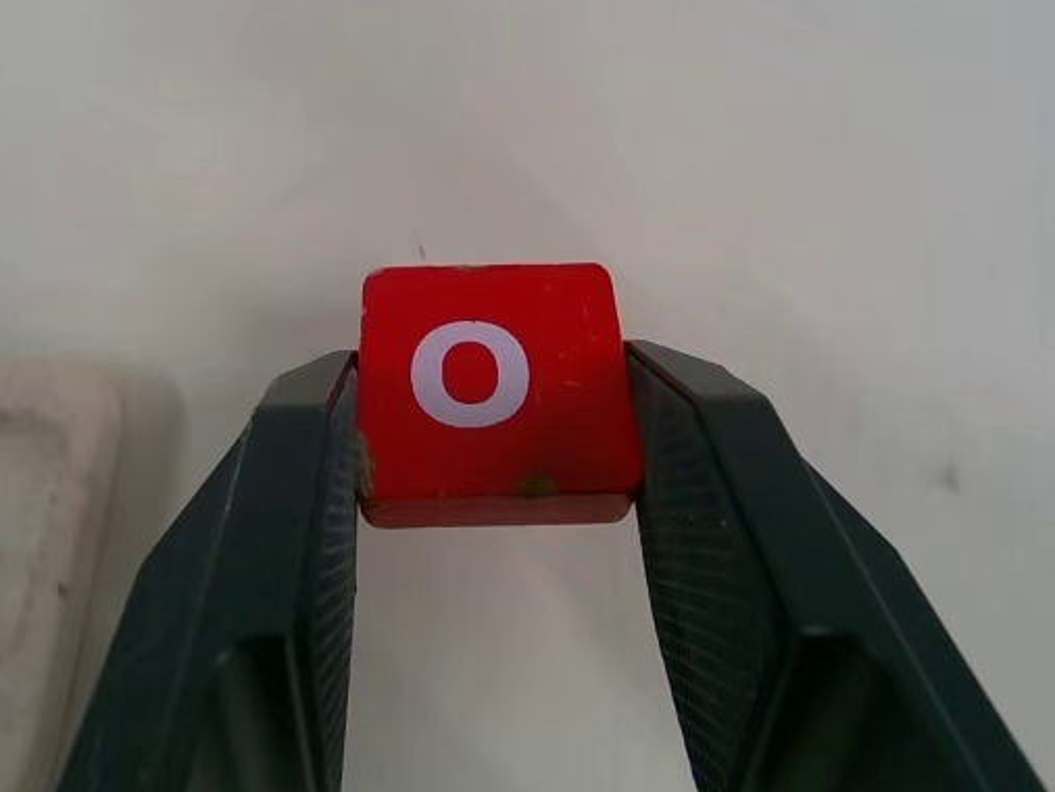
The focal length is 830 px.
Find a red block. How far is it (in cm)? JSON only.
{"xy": [493, 397], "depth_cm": 9.5}
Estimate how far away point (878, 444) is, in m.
0.13
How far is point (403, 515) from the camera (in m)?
0.09
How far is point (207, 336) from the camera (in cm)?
13.0
